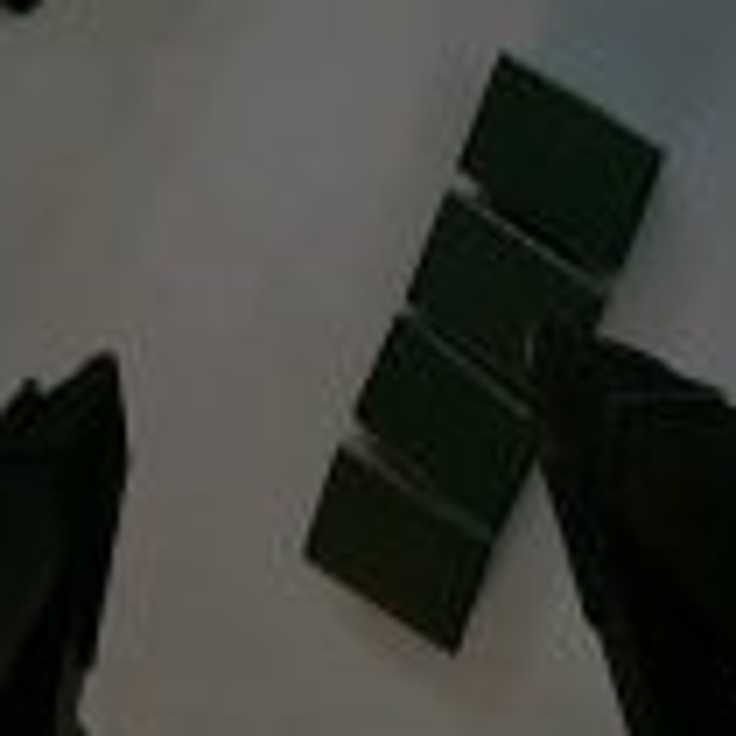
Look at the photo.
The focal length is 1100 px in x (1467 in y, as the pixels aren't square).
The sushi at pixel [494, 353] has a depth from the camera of 247 millimeters.
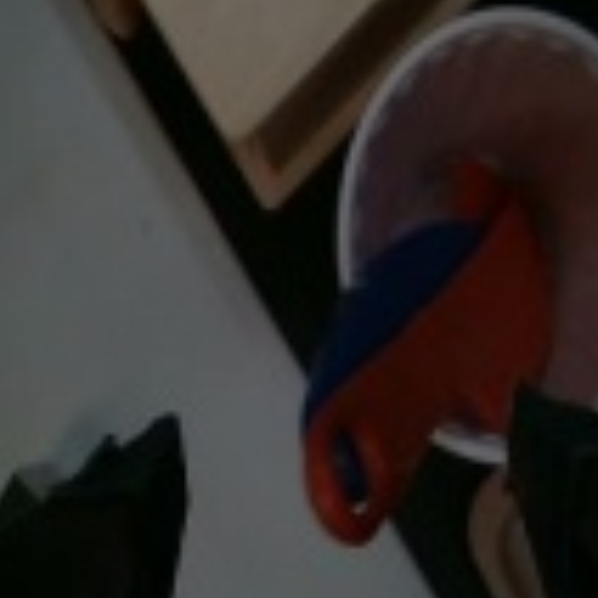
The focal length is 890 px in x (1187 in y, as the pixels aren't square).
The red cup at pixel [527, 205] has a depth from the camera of 333 millimeters.
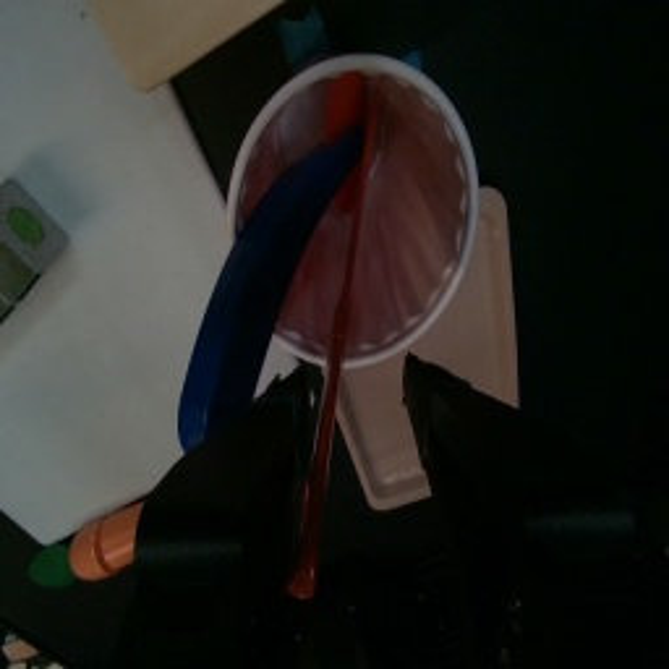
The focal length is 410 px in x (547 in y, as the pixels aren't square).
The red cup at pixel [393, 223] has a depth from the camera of 209 millimeters.
